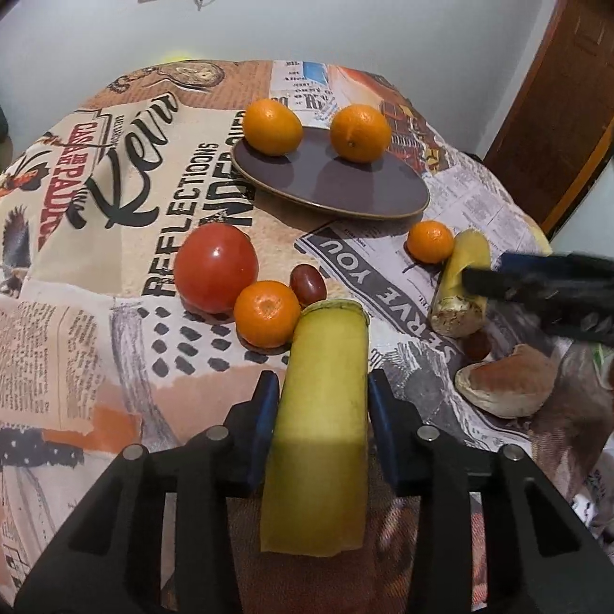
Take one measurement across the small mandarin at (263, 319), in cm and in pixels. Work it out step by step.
Physical size ≈ 3.5 cm
Opposite edges: (254, 346), (277, 281)
Apparent size = √((277 - 254)² + (346 - 281)²) = 69 px
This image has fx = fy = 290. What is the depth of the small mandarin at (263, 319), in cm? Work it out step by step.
Depth = focal length × physical size / apparent size = 290 × 3.5 / 69 = 14.7 cm
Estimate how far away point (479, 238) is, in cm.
19.9
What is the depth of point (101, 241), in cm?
16.5
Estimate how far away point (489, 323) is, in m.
0.202
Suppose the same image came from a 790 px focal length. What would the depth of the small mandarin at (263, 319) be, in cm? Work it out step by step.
Depth = focal length × physical size / apparent size = 790 × 3.5 / 69 = 40.1 cm
